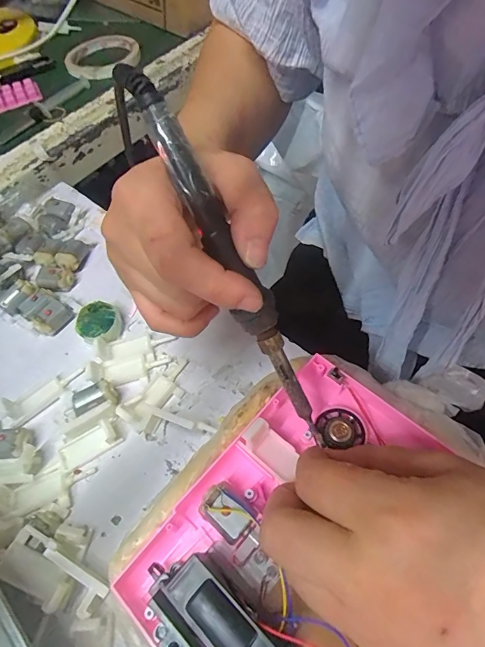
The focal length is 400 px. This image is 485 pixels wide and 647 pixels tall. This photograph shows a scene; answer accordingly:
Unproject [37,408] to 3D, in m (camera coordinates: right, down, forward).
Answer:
(-0.147, 0.061, 0.285)

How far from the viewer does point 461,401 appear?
0.238 m

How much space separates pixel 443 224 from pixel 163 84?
0.420 metres

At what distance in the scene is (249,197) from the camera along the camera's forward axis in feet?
0.601

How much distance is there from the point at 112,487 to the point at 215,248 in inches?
6.82

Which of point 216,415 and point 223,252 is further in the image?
point 216,415

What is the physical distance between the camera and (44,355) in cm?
31.5

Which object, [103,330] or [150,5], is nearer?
[103,330]

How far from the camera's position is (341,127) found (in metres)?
0.247

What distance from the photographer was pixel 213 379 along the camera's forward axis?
289mm

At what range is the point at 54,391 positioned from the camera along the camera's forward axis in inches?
11.47

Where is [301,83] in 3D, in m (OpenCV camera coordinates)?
(0.048, -0.195, 0.322)

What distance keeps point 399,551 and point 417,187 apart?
15.3 cm

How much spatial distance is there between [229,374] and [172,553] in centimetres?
12.1

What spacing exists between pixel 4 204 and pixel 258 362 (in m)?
0.306

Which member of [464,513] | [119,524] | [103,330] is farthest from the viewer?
[103,330]

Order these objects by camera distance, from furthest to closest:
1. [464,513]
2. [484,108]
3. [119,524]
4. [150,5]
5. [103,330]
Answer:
1. [150,5]
2. [103,330]
3. [119,524]
4. [484,108]
5. [464,513]

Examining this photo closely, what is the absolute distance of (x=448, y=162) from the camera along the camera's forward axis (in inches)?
6.86

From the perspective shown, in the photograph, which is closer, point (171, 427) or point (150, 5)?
point (171, 427)

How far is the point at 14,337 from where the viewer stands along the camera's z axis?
0.329 metres

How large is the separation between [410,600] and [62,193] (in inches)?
17.11

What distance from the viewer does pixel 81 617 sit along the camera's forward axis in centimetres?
20.7

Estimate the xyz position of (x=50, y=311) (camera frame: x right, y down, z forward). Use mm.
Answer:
(-152, -10, 314)
